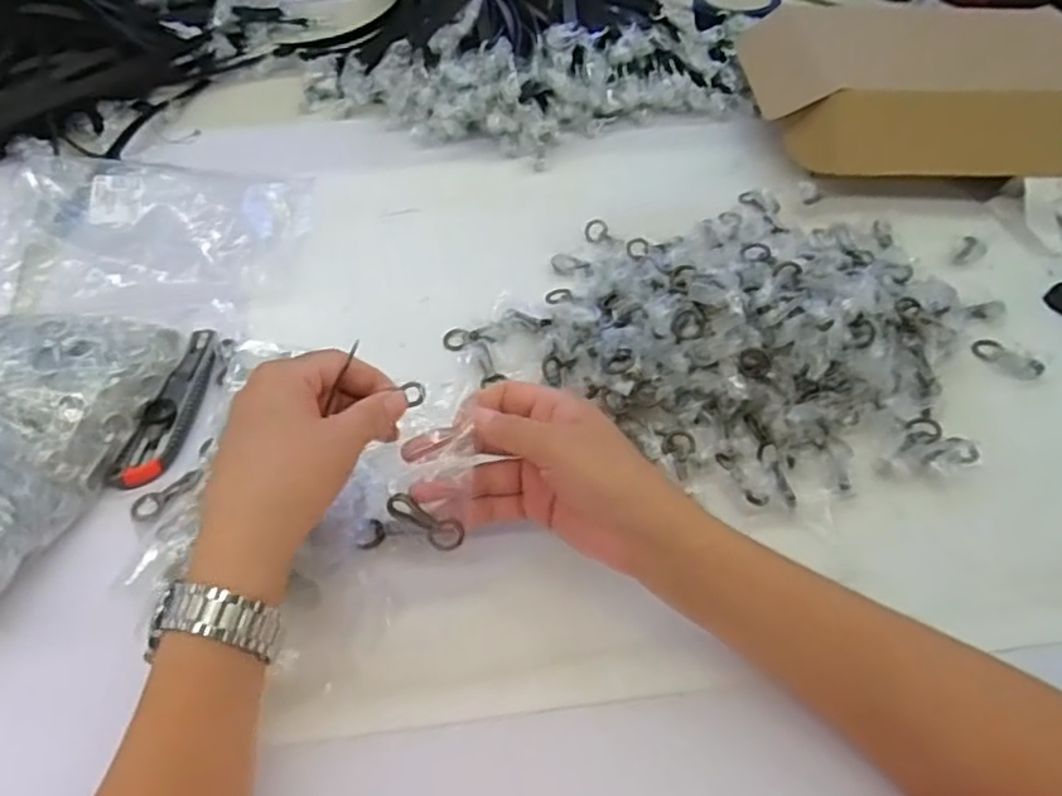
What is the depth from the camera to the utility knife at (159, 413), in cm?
54.8
